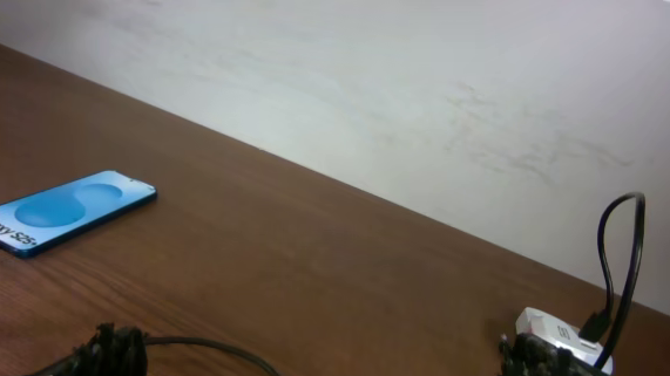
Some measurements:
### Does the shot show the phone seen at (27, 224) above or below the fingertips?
above

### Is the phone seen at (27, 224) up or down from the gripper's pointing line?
down

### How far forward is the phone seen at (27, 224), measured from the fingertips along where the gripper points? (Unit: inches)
8.9in

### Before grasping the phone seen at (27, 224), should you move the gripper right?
no

